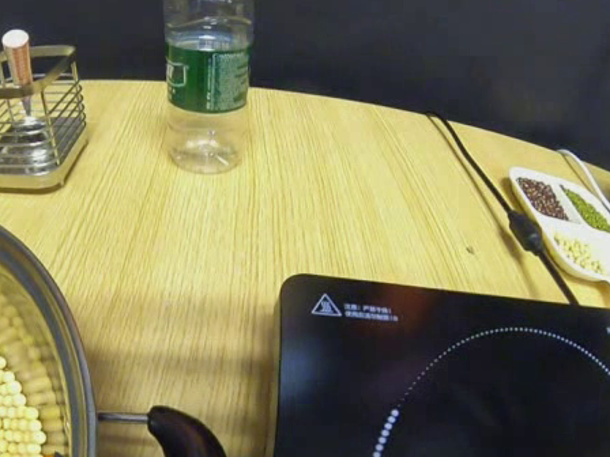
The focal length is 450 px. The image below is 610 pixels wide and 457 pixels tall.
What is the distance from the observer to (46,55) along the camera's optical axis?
0.328 metres

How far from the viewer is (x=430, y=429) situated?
175mm

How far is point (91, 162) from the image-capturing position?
1.143 feet

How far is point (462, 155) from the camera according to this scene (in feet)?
1.646

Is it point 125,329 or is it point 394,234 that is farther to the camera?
point 394,234

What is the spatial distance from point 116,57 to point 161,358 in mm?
527

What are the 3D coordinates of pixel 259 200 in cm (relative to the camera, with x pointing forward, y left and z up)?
(34.9, 3.4, 2.5)

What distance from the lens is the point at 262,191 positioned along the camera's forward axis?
0.359 m

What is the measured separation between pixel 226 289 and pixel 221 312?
0.021m

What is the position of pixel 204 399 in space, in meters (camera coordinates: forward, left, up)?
(0.202, 0.045, -0.094)

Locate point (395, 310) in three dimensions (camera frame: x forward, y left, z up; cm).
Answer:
(22.5, -4.8, -4.4)

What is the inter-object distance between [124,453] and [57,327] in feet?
0.306

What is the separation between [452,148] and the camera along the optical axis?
512 mm

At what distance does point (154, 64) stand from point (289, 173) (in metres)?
0.336

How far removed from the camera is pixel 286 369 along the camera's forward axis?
18.0 centimetres

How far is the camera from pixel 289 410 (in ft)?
0.542

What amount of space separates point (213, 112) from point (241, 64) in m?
0.050

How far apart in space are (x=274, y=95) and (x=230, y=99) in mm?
194

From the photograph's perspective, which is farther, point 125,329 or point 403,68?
point 403,68

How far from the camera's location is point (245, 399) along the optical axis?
20.9 cm

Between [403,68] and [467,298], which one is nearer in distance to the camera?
[467,298]

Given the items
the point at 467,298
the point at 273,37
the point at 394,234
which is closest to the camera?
the point at 467,298

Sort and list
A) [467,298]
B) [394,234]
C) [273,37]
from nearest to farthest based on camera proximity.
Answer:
[467,298], [394,234], [273,37]
